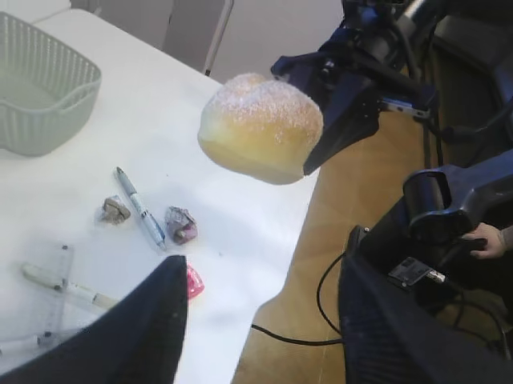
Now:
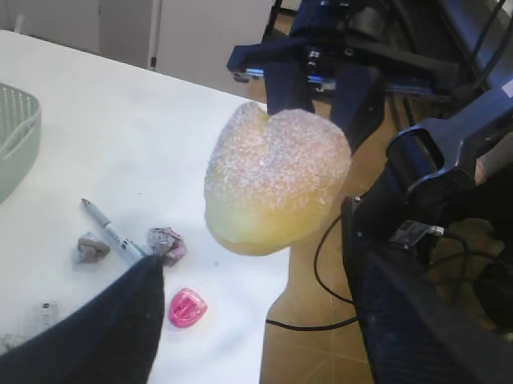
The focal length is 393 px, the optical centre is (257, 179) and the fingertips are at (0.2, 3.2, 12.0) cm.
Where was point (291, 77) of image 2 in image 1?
[307, 75]
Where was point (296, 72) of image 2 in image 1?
[312, 73]
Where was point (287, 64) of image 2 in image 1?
[306, 66]
